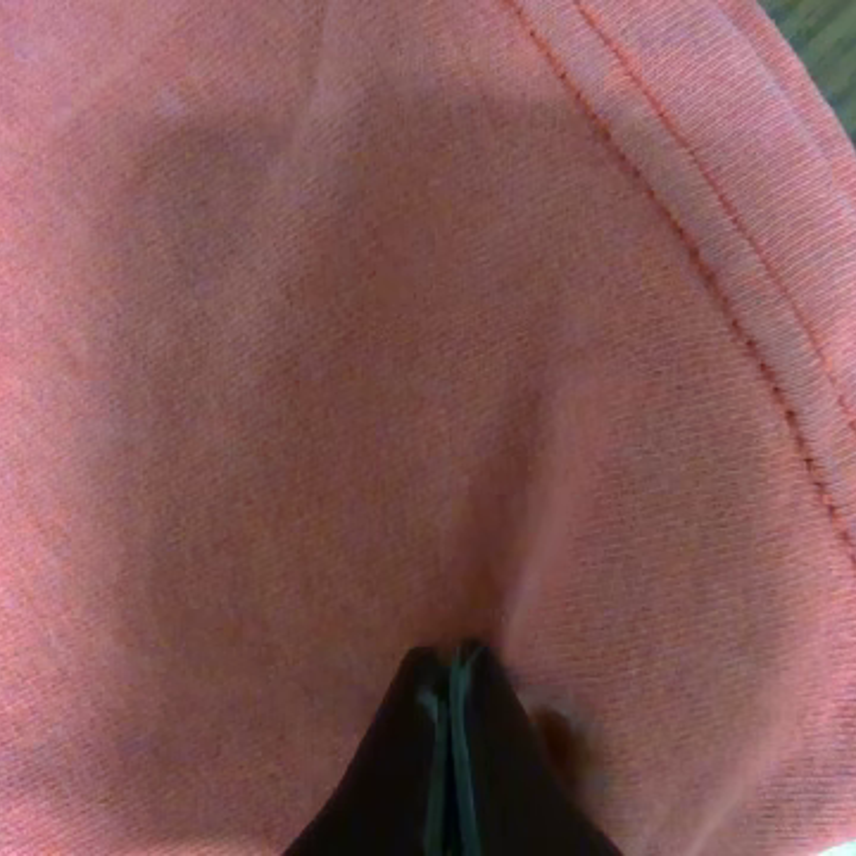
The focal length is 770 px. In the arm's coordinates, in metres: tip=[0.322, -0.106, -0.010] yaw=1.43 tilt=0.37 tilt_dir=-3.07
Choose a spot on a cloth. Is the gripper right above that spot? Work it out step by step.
Cloth: pixel (296, 336)
Where the gripper would land: (444, 704)
Error right in the picture ≈ -0.017 m
Error up in the picture ≈ 0.045 m
Picture right, in the arm's axes = (cos(yaw), sin(yaw)) = (cos(1.43), sin(1.43)) = (0.140, 0.990)
Picture up, in the arm's axes = (-sin(yaw), cos(yaw)) = (-0.990, 0.140)
Move = error right * picture right + error up * picture up = -0.017 * (0.140, 0.990) + 0.045 * (-0.990, 0.140) = (-0.047, -0.011) m
New position = tip + move = (0.322, -0.106) + (-0.047, -0.011) = (0.275, -0.117) m
Distance to move = sqrt((-0.047)^2 + (-0.011)^2) = 0.048 m
Lined up (within 0.02 m)? 0.048 >= 0.02, so no
